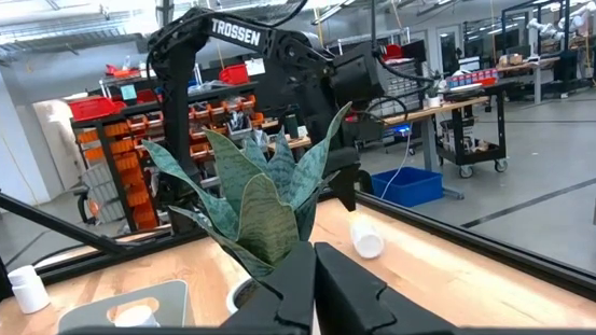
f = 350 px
Does moving the bottle at (27, 281) to the image centre require increasing its x-coordinate?
Yes
If the spiky green plant and the bottle at (27, 281) were packed in a box in reverse order from how the photo shows them, which side would the spiky green plant be on, left or right?
Left
Suppose you list the objects from nearest to farthest relative to the camera. Is the bottle at (27, 281) listed earlier than the spiky green plant?
No
Counting pixel rows from the top of the image, which of the bottle at (27, 281) or the spiky green plant has the higher row index?
The bottle
First claim: the spiky green plant is closer to the camera than the bottle at (27, 281). Second claim: the bottle at (27, 281) is closer to the camera than the spiky green plant. Which should be rejected, the first claim or the second claim?
The second claim
